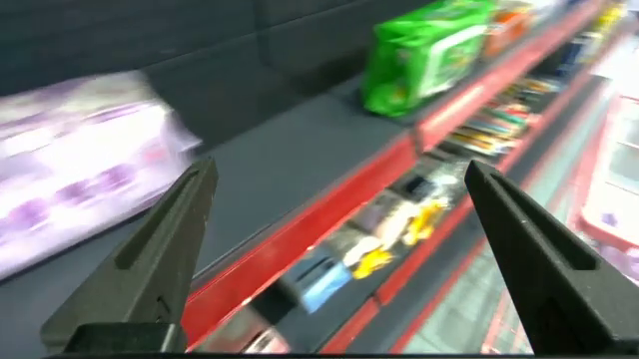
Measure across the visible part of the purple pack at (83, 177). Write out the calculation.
Real size ≈ 13.3 cm
Edges: (40, 89), (108, 227)
Size in the image = √((108 − 40)² + (227 − 89)²) = 154 px
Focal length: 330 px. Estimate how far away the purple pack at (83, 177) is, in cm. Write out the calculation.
Distance from the camera = focal length × real size ÷ size in the image = 330 × 13.3 ÷ 154 = 28.5 cm
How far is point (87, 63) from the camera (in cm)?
41.9
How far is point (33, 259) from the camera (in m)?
0.281
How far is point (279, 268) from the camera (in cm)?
31.1
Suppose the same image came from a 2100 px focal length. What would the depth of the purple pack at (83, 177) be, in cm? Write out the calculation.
Distance from the camera = focal length × real size ÷ size in the image = 2100 × 13.3 ÷ 154 = 181.4 cm
